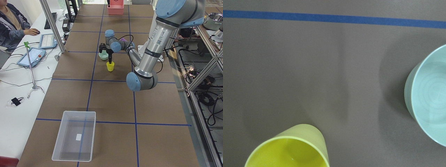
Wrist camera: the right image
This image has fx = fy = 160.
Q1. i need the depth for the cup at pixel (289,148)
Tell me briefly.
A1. Approximately 21.8 cm.

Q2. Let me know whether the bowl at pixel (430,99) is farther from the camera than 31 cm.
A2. no

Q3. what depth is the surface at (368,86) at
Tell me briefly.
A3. That's 22.2 cm.

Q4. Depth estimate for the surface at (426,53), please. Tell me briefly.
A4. I'd estimate 22.2 cm.

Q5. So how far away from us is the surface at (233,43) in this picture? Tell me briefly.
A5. I'd say 21.9 cm.

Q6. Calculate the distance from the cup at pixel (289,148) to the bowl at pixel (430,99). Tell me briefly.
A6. About 20.2 cm.

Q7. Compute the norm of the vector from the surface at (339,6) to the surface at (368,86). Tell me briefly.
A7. Somewhere around 11.6 cm.

